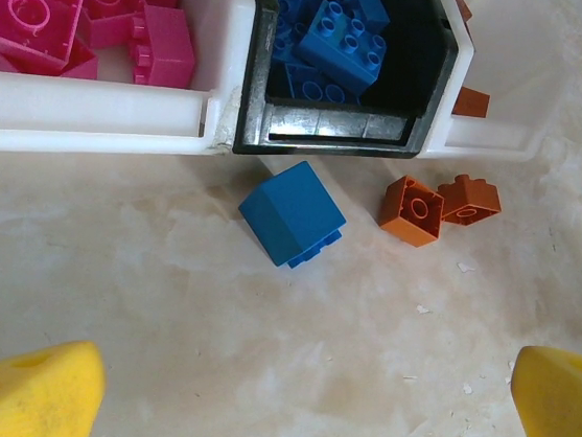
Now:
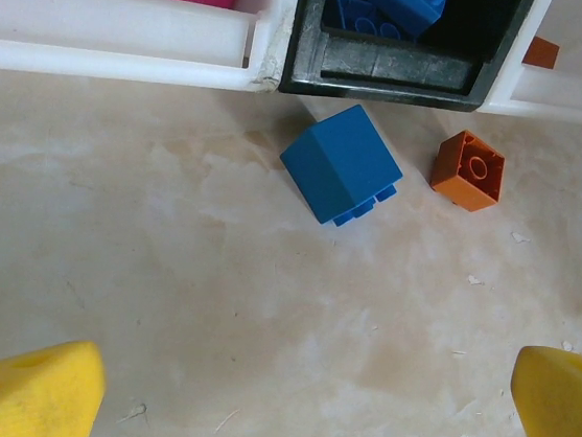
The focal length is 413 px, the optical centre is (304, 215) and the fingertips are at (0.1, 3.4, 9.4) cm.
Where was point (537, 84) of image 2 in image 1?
[468, 131]
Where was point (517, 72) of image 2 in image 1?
[448, 123]
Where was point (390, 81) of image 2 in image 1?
[333, 137]
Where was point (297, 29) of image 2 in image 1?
[244, 103]
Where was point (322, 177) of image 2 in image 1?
[274, 226]
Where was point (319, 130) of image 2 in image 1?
[269, 186]
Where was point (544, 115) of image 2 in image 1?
[479, 157]
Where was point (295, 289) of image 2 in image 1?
[254, 327]
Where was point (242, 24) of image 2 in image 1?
[197, 101]
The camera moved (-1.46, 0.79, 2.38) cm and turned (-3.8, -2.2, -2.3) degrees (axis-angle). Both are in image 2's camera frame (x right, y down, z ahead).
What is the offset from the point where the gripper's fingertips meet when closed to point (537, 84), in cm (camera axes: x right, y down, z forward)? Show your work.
In image 1: (468, 131)
Lens distortion: small
Corrected for the turn = (468, 131) rotated by (3.8, 2.2, 2.3) degrees = (493, 108)
Parallax in x = 493 - 537 = -44 px
Pixels from centre = 493 - 304 = 189 px
Depth = (focal length × move right - pixels from centre × move ahead) / parallax = (413 × (-1.46) - 189 × 2.38) / (-44) = (-602.98 - 449.82) / (-44) = -1052.8 / (-44) = 23.9 cm
Right of the camera ≈ 13.7 cm
Down from the camera ≈ -7.7 cm
Offset = (right, down, depth) - fingertips = (13.7, -7.7, 23.9) - (0.1, 3.4, 9.4) = (13.6, -11.1, 14.5) cm
Between the fingers? no
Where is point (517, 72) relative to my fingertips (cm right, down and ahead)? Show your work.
In image 1: (448, 123)
Lens distortion: small
Corrected for the turn = (448, 123) rotated by (3.8, 2.2, 2.3) degrees = (473, 99)
Parallax in x = 473 - 517 = -44 px
Pixels from centre = 473 - 304 = 169 px
Depth = (focal length × move right - pixels from centre × move ahead) / parallax = (413 × (-1.46) - 169 × 2.38) / (-44) = (-602.98 - 402.22) / (-44) = -1005.2 / (-44) = 22.8 cm
Right of the camera ≈ 12.0 cm
Down from the camera ≈ -8.0 cm
Offset = (right, down, depth) - fingertips = (12.0, -8.0, 22.8) - (0.1, 3.4, 9.4) = (11.9, -11.4, 13.4) cm
Between the fingers? no
